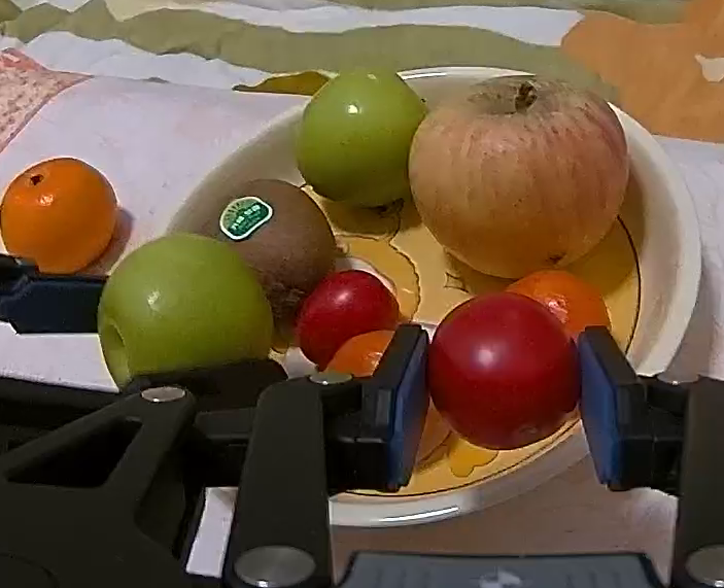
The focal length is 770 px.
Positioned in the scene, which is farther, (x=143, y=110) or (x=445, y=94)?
(x=143, y=110)

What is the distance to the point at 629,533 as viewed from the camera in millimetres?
210

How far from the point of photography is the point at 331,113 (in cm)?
29.3

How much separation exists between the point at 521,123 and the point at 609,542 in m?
0.131

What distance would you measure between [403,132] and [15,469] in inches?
8.90

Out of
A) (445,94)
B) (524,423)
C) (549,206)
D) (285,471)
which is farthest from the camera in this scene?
(445,94)

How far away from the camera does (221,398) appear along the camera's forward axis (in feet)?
0.620

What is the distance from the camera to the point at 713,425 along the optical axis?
0.085 metres

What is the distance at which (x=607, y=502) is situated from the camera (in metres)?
0.218

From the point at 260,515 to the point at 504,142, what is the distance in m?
0.180

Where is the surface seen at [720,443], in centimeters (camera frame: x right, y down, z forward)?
(4.0, 1.8, 8.0)

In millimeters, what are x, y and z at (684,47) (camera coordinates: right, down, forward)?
(279, -212, 605)

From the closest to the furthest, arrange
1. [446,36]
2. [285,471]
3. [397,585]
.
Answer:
[397,585]
[285,471]
[446,36]

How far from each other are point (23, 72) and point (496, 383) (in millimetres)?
507

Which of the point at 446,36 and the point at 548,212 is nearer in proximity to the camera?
the point at 548,212

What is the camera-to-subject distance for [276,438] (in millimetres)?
90

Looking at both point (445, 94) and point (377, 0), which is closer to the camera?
point (445, 94)

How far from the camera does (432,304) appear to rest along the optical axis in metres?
0.277

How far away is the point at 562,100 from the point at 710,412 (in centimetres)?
16.8

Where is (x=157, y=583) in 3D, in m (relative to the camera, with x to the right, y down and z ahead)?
(-0.018, 0.025, 0.060)

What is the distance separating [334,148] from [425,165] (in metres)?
0.054

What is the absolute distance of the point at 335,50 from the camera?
2.454 ft

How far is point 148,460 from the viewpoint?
0.084 meters
